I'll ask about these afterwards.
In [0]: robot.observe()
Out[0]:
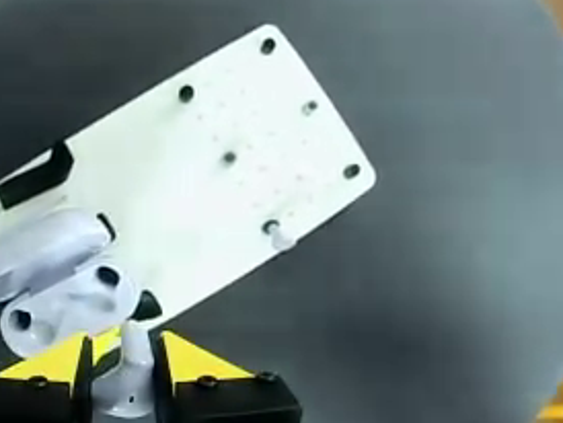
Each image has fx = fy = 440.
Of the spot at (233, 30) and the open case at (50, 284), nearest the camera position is the open case at (50, 284).
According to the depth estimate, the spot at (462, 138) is 389 millimeters from the camera.
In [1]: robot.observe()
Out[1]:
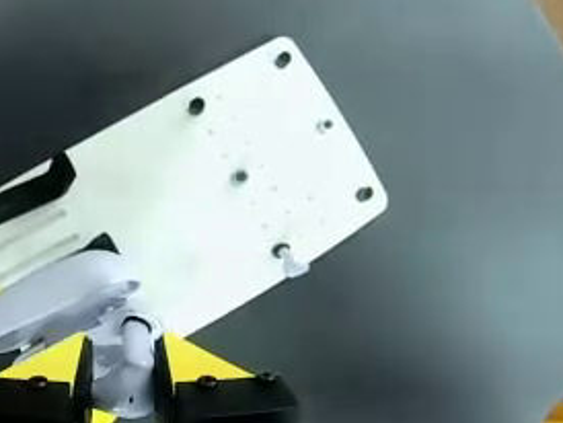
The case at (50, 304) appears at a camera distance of 96 millimeters.
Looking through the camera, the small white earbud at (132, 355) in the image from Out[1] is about 104 millimeters away.
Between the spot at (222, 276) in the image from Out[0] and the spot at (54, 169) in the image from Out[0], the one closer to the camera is the spot at (54, 169) in the image from Out[0].
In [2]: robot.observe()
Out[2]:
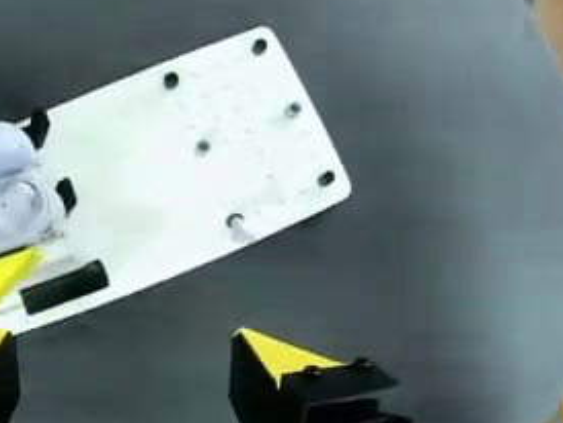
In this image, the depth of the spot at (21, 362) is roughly 278 millimeters.
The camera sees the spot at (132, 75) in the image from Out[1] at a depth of 305 millimeters.
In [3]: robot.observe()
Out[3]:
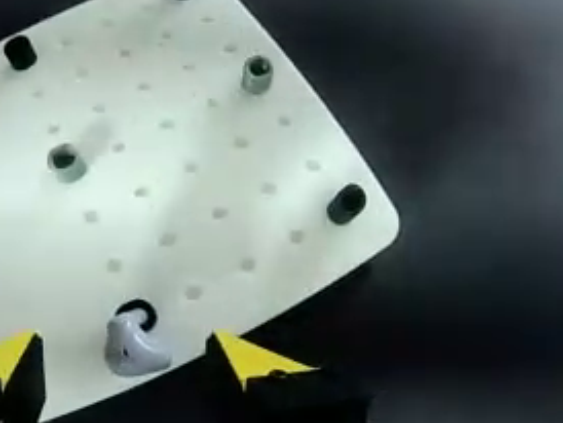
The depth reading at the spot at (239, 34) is 176 millimeters.
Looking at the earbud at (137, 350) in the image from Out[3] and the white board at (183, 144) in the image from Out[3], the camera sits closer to the earbud.
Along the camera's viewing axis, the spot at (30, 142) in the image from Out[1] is 280 millimeters out.
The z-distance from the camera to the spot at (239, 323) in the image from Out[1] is 312 millimeters.
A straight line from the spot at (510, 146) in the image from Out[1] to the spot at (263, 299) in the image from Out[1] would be 294 millimeters long.
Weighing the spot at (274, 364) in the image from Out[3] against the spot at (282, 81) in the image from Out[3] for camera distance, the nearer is the spot at (274, 364) in the image from Out[3].
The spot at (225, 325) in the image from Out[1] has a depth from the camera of 309 millimeters.
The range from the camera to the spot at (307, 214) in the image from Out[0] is 340 millimeters.
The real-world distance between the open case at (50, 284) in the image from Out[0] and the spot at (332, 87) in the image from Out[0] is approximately 294 millimeters.
